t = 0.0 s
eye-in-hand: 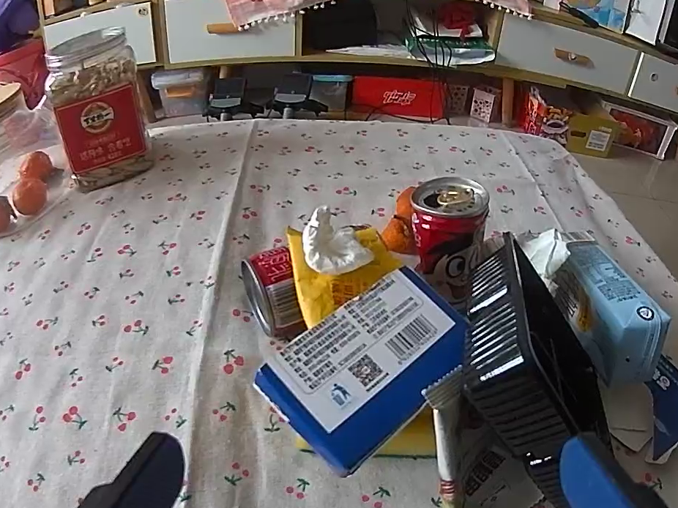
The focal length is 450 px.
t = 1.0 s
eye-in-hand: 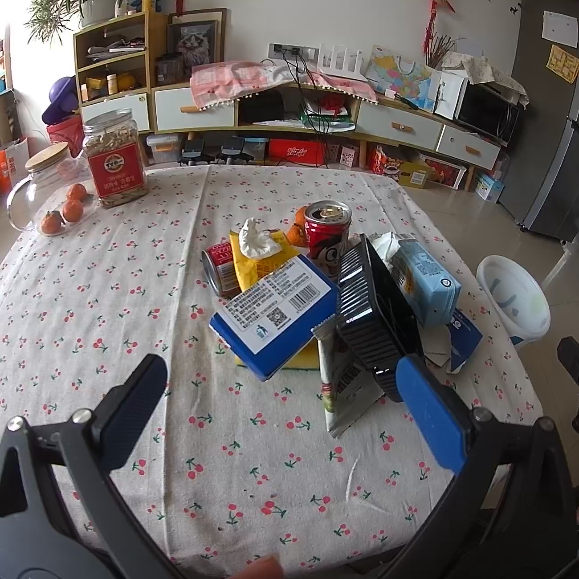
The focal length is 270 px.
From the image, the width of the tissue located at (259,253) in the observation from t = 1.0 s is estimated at 34 millimetres.
